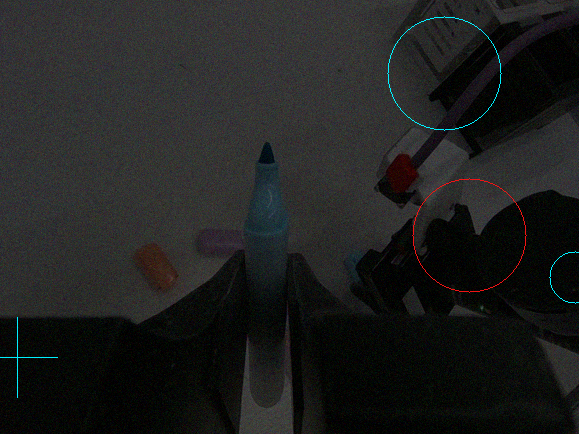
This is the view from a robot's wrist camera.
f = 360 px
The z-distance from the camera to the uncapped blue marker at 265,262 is 0.116 m.
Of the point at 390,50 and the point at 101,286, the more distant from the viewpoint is the point at 390,50.
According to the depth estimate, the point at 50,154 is 0.337 m from the camera.
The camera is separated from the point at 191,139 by 0.383 m.
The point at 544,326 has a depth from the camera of 0.182 m.
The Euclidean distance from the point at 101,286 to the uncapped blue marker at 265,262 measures 0.253 m.
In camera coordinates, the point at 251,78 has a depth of 0.433 m.
